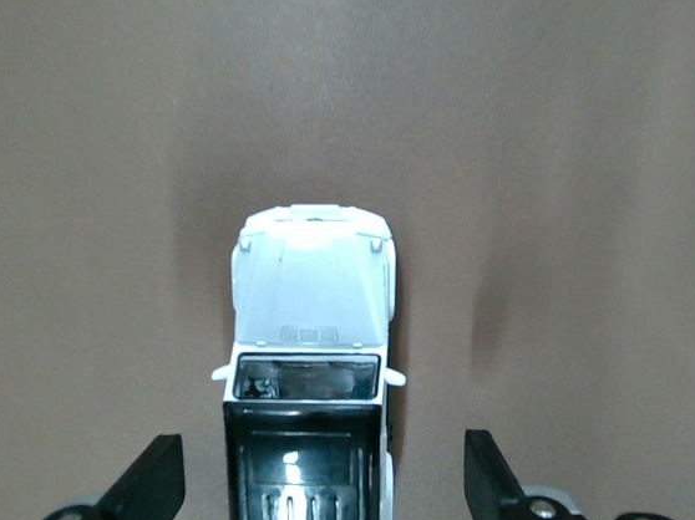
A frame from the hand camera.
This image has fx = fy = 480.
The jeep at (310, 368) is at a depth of 5.5 in.
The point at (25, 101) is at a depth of 6.4 in.
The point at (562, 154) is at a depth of 6.2 in.
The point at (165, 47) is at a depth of 6.2 in.
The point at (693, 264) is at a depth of 6.4 in.
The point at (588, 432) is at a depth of 6.8 in.
